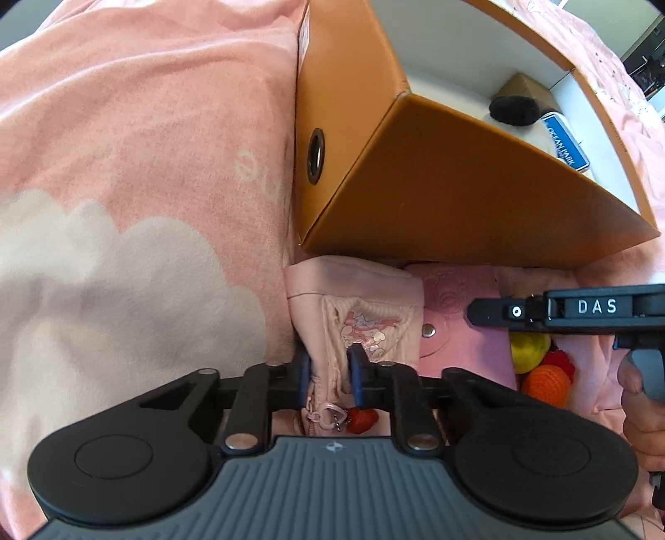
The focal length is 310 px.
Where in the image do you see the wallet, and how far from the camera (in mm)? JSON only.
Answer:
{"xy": [457, 315], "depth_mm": 186}

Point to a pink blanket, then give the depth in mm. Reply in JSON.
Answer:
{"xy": [137, 145], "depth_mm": 100}

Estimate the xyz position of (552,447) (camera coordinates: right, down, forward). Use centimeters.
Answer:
(4.9, 3.8, 4.8)

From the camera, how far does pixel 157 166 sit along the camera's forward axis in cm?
10.4

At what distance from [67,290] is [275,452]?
8.4cm

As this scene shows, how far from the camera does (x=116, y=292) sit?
87mm

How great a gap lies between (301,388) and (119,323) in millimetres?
67

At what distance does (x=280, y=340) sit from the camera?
136mm

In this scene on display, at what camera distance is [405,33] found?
22.6cm

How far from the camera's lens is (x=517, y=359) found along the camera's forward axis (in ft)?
0.594

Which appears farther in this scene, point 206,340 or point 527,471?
point 206,340

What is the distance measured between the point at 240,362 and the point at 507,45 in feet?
1.215

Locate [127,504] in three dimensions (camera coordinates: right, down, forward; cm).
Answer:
(-3.7, 4.1, 3.5)

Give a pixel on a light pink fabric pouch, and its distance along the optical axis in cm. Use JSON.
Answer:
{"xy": [357, 307], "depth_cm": 14.2}

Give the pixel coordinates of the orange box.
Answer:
(437,182)

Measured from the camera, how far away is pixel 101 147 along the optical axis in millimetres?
91

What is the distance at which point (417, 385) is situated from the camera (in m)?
0.085

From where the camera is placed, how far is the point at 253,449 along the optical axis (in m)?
0.057

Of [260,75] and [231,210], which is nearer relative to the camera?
[231,210]

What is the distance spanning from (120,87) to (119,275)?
91mm

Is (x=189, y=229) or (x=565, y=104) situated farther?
(x=565, y=104)
